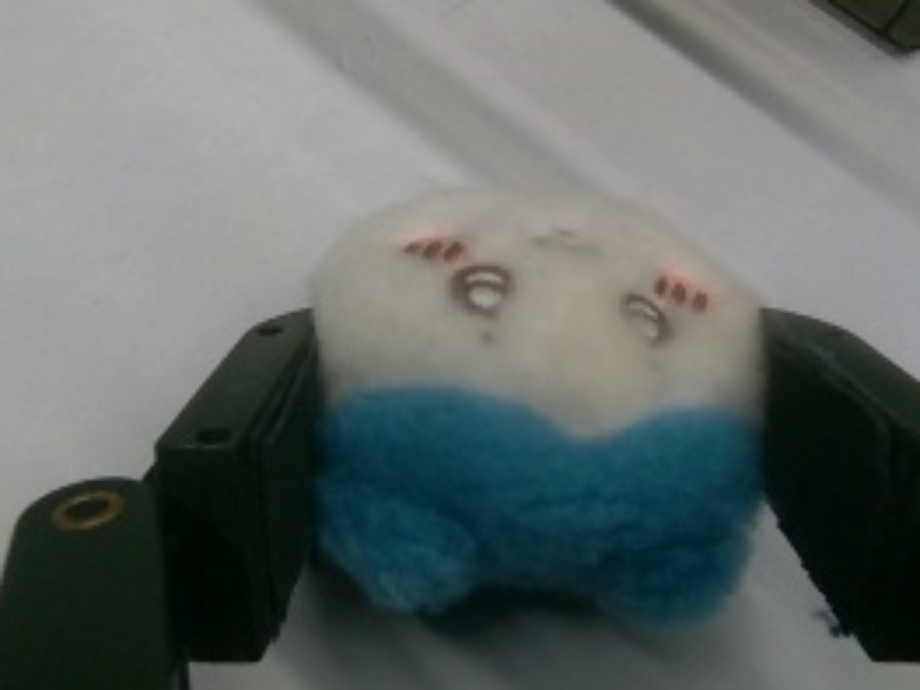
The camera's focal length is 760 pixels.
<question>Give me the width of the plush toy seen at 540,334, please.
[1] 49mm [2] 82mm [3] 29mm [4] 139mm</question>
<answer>1</answer>
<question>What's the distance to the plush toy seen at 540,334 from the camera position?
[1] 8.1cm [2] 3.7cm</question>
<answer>1</answer>
